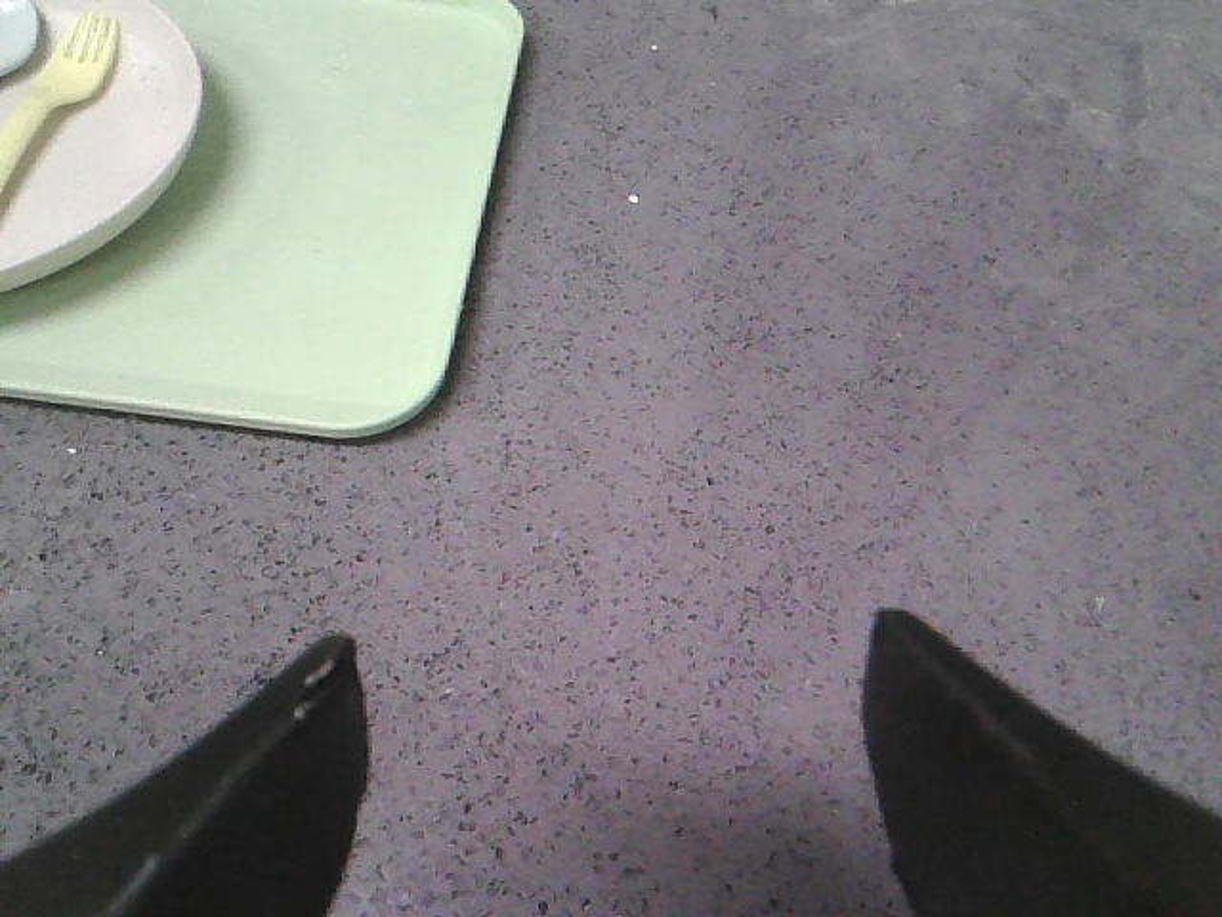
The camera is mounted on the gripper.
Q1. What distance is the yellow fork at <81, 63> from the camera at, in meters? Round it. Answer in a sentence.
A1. The camera is 0.41 m from the yellow fork at <81, 63>.

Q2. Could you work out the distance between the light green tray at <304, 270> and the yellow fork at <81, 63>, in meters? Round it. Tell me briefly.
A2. About 0.16 m apart.

